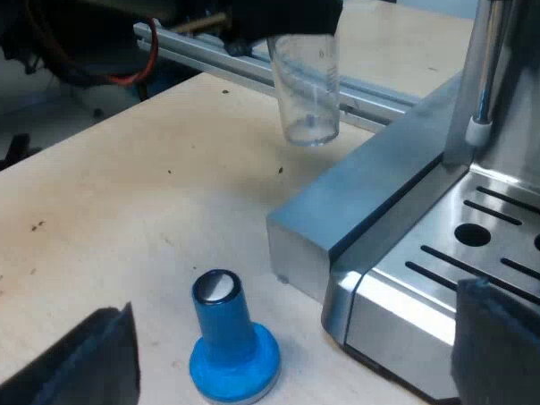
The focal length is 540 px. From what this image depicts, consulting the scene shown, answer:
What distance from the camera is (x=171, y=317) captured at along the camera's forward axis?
34.7 cm

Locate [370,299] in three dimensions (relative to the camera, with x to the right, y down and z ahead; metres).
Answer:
(0.051, 0.049, 0.275)

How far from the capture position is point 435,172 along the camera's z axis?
35.2cm

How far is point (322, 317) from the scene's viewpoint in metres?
0.306

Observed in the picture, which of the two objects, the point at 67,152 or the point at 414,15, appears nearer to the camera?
the point at 67,152

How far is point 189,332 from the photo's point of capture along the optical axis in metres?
0.337

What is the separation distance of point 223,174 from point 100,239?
0.113 metres

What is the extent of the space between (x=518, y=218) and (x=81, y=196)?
33.2cm

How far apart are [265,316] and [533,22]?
22.1cm

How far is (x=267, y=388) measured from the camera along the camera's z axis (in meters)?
0.293

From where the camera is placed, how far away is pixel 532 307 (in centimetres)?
25.6

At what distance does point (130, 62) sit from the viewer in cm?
123.2

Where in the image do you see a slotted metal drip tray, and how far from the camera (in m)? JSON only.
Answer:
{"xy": [490, 257], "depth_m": 0.283}

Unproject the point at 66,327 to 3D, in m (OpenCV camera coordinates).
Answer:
(-0.128, 0.079, 0.349)

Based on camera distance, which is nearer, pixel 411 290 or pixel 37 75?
pixel 411 290

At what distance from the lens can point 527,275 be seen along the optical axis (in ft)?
0.891

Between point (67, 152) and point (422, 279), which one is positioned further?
point (67, 152)

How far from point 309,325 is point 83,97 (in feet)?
6.902
